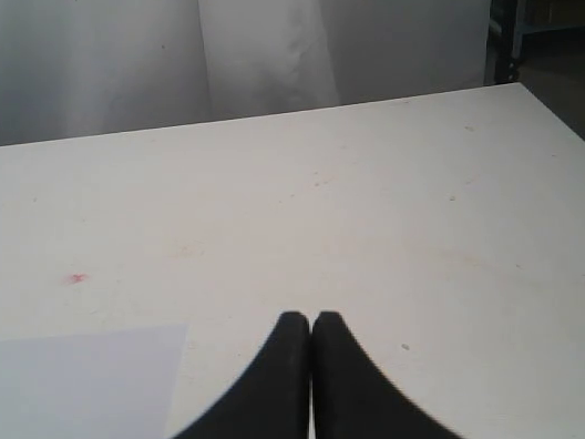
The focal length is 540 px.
With depth held fixed, what translation aligns the gripper with the paper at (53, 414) in mm?
=> left by 148 mm, down by 145 mm
How far must I push the gripper forward so the fingertips line up with the paper in mm?
=> around 172 mm
